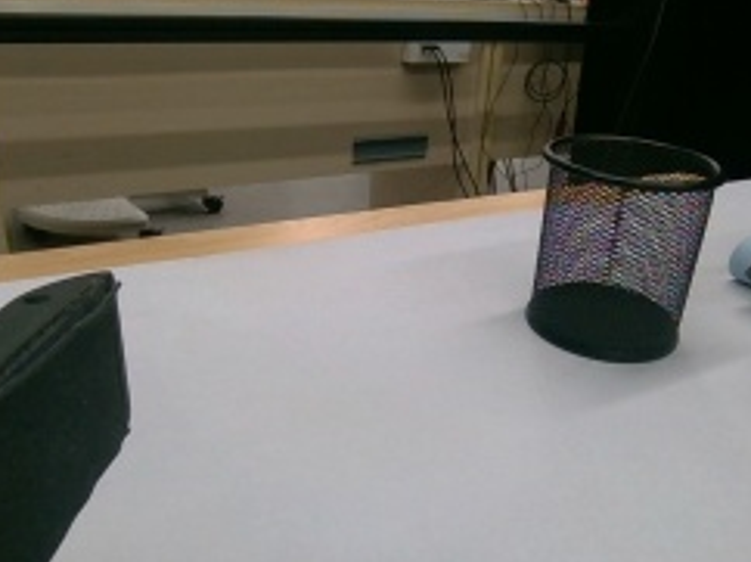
Operator: Please tell me the depth of the cup at (631, 187) as seen from the camera. Answer in cm. Round it. Spell it out.
Robot: Thirty-one centimetres
Operator: 10 centimetres of clearance, enough for the cup at (631, 187)? (yes/no)
Robot: Yes
Operator: How long is the cup at (631, 187) in reality, in cm? Round it. Spell it out.
Robot: Twelve centimetres
